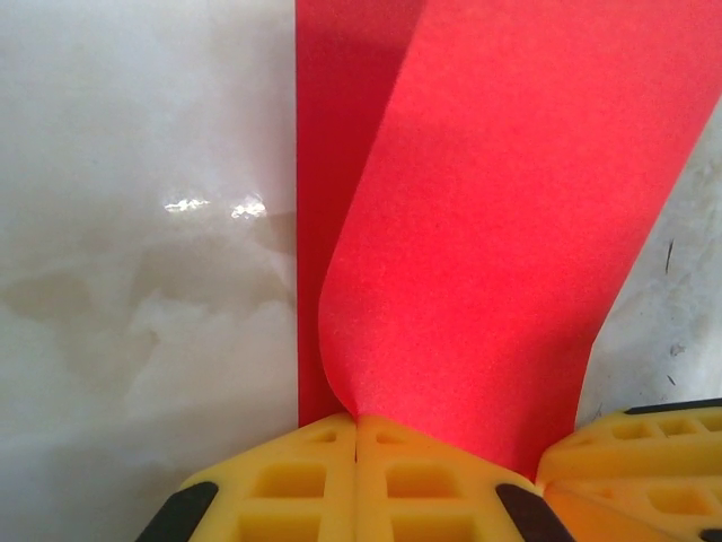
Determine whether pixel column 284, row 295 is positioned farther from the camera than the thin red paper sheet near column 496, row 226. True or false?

False

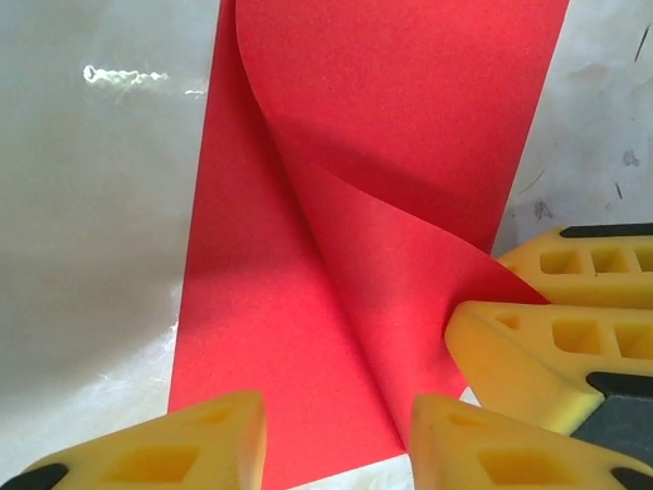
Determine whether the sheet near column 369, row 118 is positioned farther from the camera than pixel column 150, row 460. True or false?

True

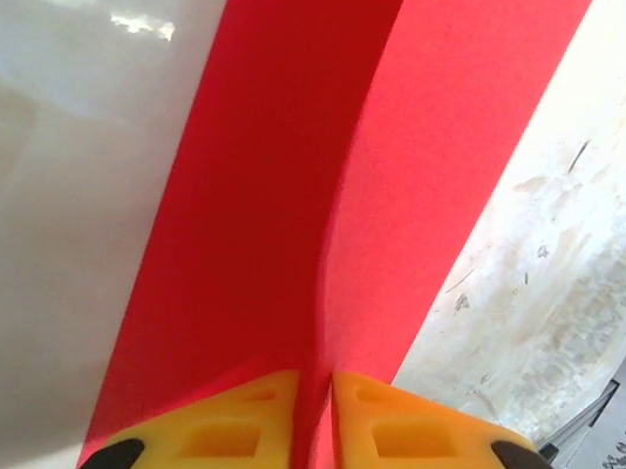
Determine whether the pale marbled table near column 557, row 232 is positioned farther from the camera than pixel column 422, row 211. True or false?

True

